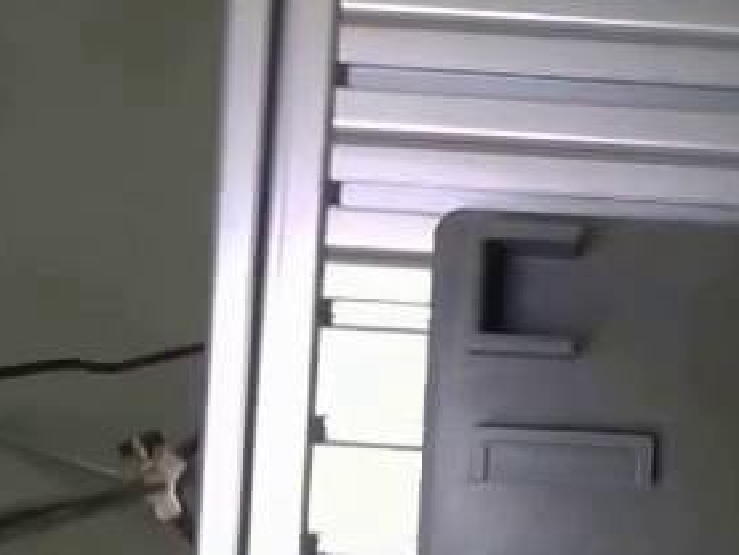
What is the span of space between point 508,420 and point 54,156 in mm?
1003

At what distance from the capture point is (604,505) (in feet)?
1.086

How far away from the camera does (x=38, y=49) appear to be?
1.265 meters

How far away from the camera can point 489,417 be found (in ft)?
1.118

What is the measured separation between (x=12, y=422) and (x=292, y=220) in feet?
3.121

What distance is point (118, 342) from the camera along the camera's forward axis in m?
1.216

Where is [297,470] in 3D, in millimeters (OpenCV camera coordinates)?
(-24, 65, 359)

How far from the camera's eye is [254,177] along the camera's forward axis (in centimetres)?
37.2

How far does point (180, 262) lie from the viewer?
47.87 inches

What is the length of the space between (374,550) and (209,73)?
37.43 inches

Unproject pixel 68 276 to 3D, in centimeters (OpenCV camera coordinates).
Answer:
(-32.4, 0.3, 123.4)

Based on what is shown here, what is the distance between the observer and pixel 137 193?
1.232 metres

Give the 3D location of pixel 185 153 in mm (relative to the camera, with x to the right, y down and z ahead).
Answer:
(-195, -131, 1229)

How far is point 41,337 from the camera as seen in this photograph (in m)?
1.232

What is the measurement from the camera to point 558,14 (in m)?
0.361

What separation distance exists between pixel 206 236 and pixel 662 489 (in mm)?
933

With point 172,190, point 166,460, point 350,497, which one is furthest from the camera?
point 172,190

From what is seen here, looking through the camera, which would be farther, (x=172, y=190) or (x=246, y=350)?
(x=172, y=190)

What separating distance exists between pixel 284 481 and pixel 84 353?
90.7 centimetres

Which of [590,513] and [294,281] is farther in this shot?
[294,281]

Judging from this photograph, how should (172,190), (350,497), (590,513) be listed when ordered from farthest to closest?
(172,190), (350,497), (590,513)

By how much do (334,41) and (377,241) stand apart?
0.226ft
